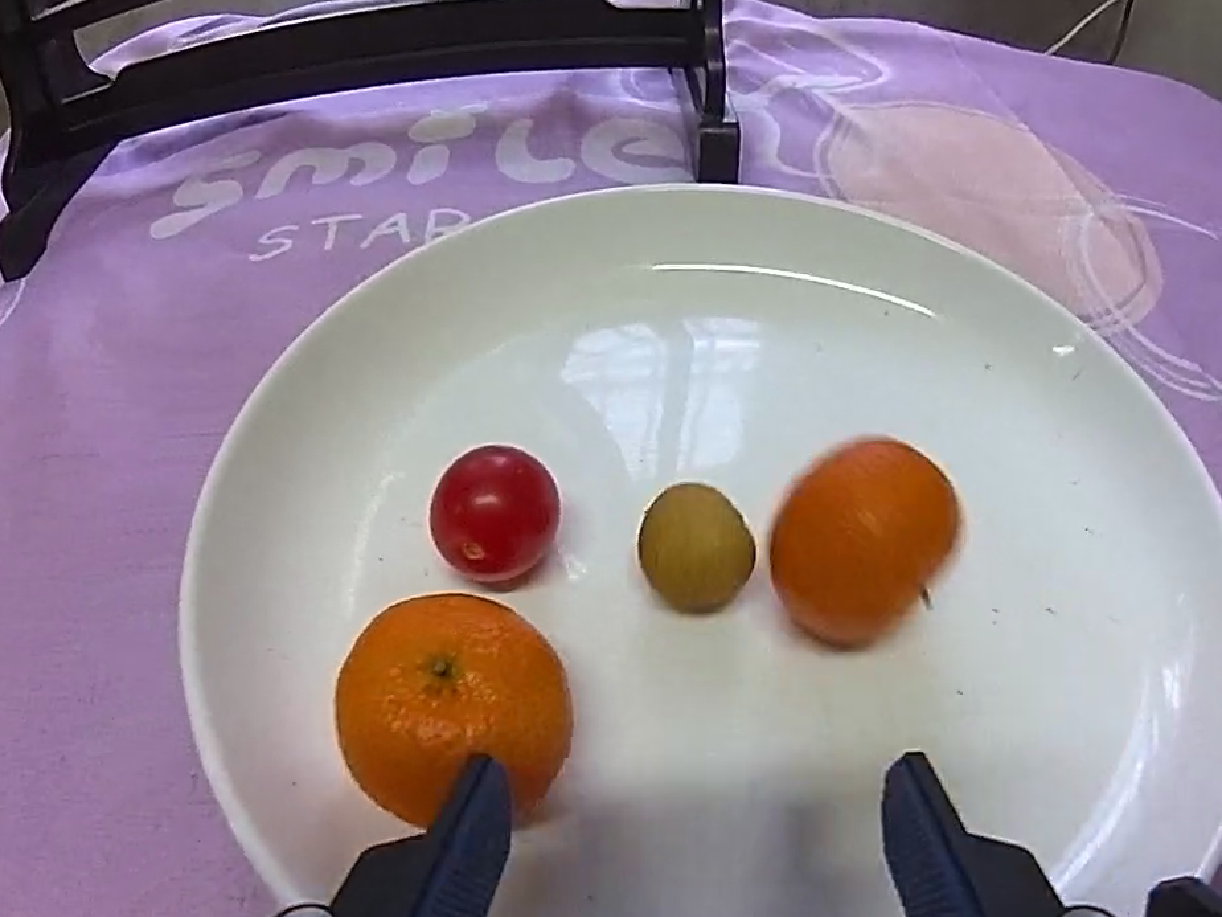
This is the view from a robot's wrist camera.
Pulling the black-framed painted screen toward the side edge of the photo it's farthest from: left or right? Answer: right
Is the horizontal gap from the black-framed painted screen to the right edge bigger than half the image width? Answer: yes
Trimming the picture strip by strip from its bottom, does the black-framed painted screen survive longer than the red cherry tomato @ column 496, row 511? Answer: yes
With one ping from a sonar on the camera, would it pick up the echo off the black-framed painted screen after the one off the red cherry tomato @ column 496, row 511? Answer: yes
Which direction, right or left in the image, do you nudge the red cherry tomato @ column 496, row 511 to move it nearer the blurred orange @ column 862, row 541? Answer: right
In photo terms, if a rope tied to the white plate @ column 1131, row 707 is pulled leftwards, does the white plate @ column 1131, row 707 move away from the centre or toward the centre? Answer: toward the centre
